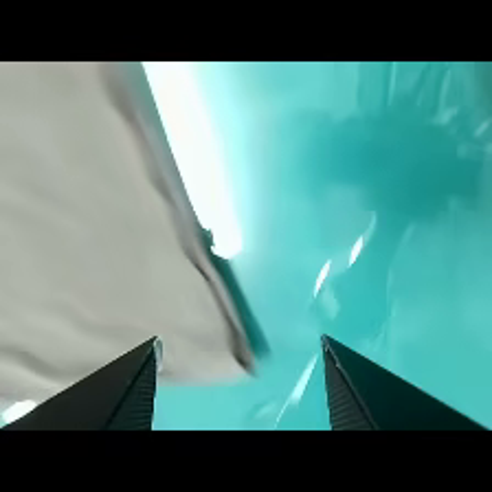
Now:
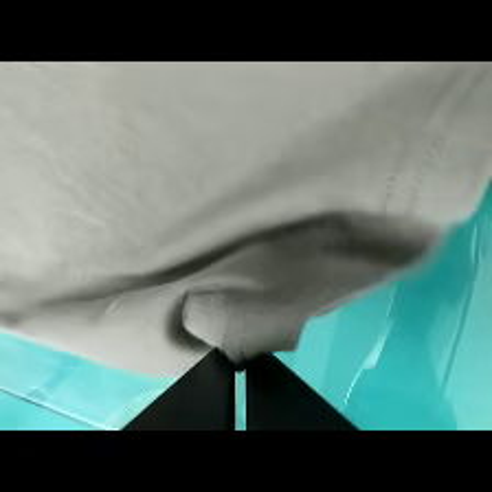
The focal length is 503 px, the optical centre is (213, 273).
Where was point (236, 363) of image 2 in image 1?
on the gripper
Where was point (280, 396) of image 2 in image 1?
on the gripper
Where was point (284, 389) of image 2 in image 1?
on the gripper
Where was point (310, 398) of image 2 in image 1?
on the gripper
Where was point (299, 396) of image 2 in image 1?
on the gripper
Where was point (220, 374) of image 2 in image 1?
on the gripper
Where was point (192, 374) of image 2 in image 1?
on the gripper
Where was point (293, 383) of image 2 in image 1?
on the gripper
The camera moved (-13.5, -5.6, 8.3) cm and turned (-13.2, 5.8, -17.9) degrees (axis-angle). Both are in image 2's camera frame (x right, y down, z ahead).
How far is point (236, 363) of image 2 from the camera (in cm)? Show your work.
Same point in image 1: it moves with the camera, so can't triangulate
Estimated depth ~ 14.7 cm
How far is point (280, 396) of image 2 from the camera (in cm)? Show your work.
Same point in image 1: it moves with the camera, so can't triangulate
Estimated depth ~ 11.9 cm
